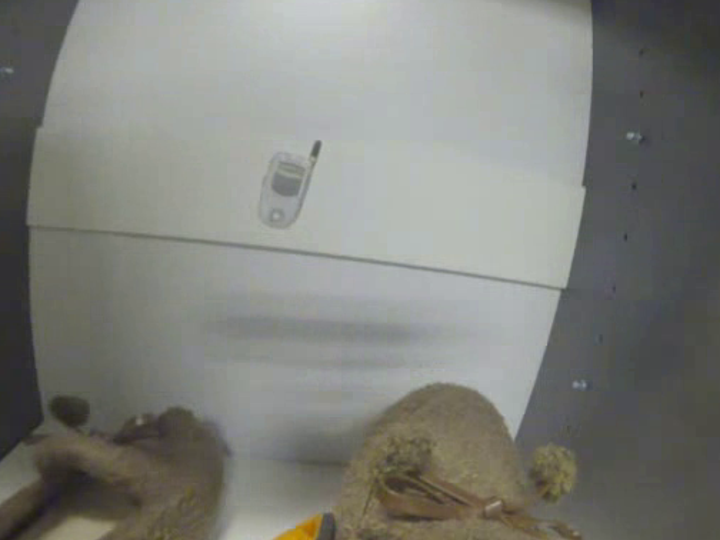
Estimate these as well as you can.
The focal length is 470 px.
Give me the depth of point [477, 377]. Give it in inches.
~12 in
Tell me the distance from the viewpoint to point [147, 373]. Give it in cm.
~28 cm
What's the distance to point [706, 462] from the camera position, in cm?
~14 cm
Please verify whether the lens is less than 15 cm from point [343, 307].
no
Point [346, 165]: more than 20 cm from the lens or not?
yes
